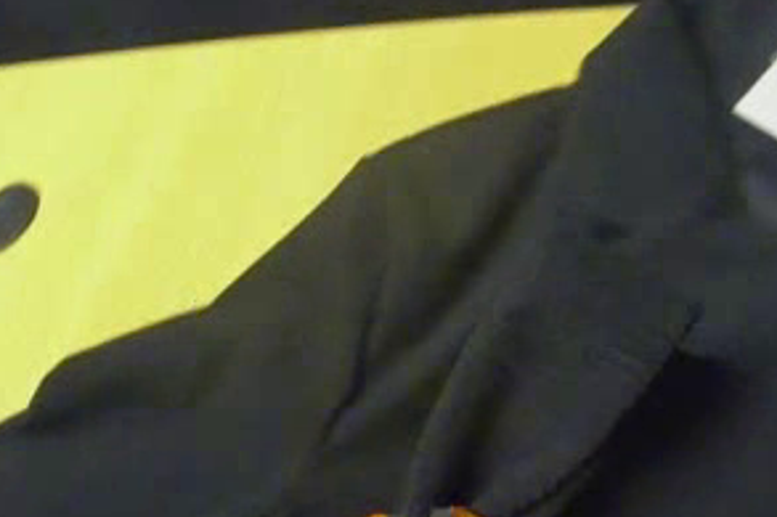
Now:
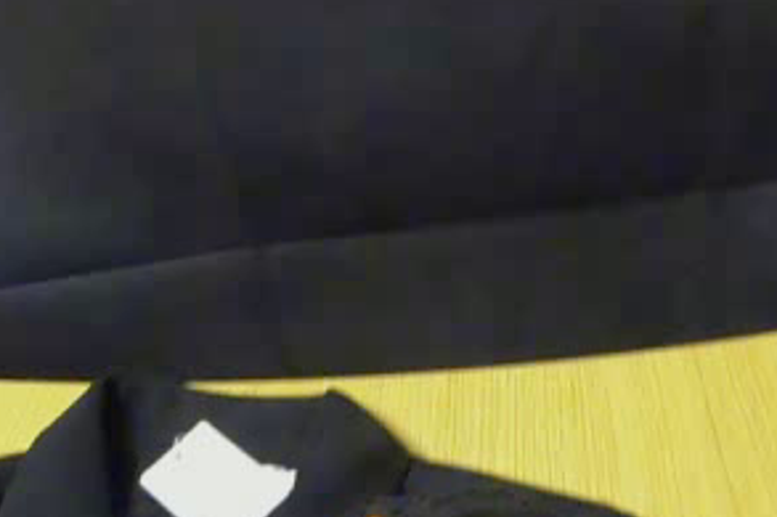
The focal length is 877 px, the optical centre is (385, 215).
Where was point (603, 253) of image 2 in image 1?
out of view
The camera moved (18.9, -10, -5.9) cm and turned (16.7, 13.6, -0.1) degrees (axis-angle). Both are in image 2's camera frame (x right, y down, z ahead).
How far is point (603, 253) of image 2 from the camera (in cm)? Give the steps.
Same point in image 1: out of view, so can't triangulate
Depth: about 59.5 cm
